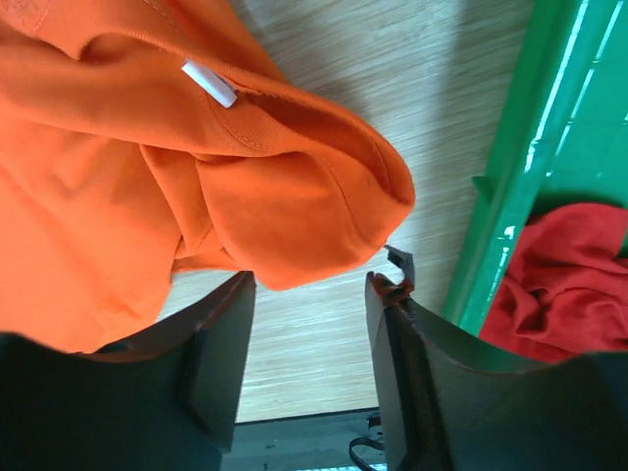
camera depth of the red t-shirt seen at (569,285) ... 224 mm.
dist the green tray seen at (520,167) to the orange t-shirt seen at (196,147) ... 135 mm.
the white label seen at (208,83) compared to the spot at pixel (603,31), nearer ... The spot at pixel (603,31).
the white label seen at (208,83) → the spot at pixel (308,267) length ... 95 mm.
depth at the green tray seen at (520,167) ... 141 mm.
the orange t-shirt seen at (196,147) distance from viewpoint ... 175 mm.
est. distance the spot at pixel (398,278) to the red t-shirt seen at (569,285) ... 100 mm.
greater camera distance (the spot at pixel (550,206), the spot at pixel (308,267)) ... The spot at pixel (550,206).
